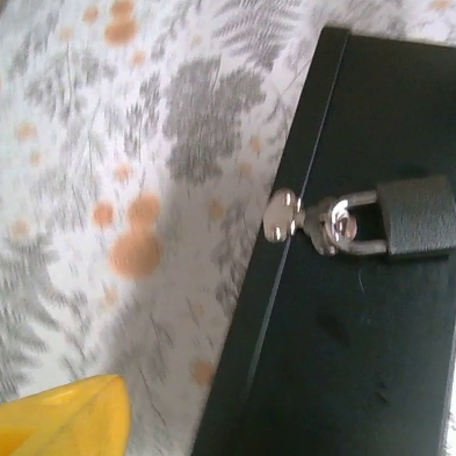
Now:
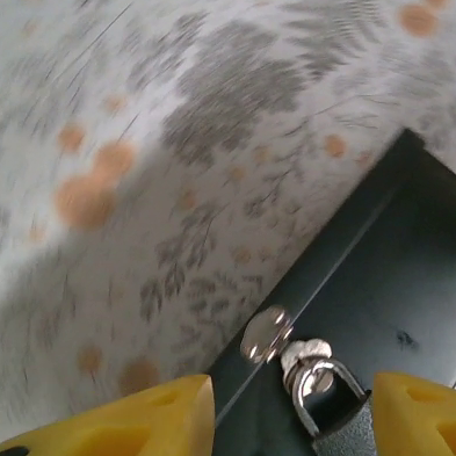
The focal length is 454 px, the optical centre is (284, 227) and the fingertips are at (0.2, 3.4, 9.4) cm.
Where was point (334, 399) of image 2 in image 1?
[367, 227]
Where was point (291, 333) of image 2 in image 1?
[302, 203]
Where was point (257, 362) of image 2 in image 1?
[284, 240]
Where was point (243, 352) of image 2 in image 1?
[269, 237]
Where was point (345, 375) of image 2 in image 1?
[364, 201]
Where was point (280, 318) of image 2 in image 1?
[288, 199]
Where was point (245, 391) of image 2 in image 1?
[284, 271]
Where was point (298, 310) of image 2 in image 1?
[301, 186]
